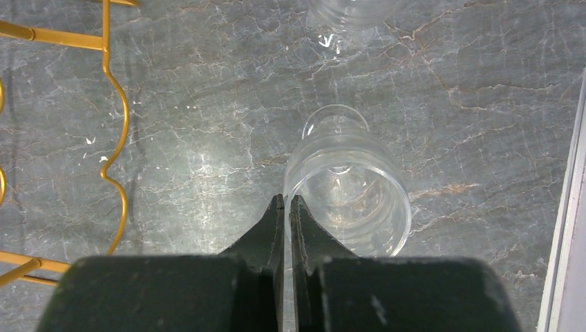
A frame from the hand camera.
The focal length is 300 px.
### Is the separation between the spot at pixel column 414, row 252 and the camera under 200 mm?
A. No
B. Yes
A. No

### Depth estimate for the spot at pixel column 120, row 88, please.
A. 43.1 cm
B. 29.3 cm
B. 29.3 cm

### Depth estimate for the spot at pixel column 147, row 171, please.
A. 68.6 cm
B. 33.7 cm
B. 33.7 cm

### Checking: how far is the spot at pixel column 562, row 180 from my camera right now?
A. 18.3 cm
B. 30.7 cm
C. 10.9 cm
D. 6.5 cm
B. 30.7 cm

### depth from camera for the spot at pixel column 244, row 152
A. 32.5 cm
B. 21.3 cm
A. 32.5 cm

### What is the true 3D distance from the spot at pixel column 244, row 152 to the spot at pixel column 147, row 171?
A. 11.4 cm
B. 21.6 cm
A. 11.4 cm

